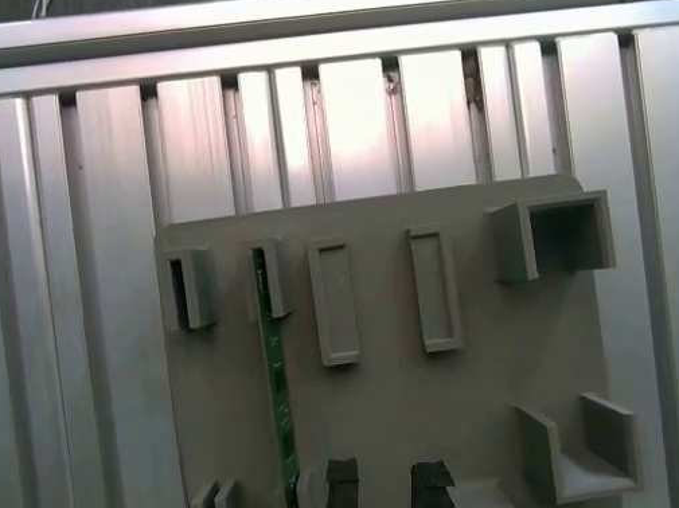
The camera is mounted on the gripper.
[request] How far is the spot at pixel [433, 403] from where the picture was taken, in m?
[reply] 0.249 m
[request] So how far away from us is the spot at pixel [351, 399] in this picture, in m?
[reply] 0.250 m
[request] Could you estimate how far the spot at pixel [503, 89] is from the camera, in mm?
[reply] 266 mm
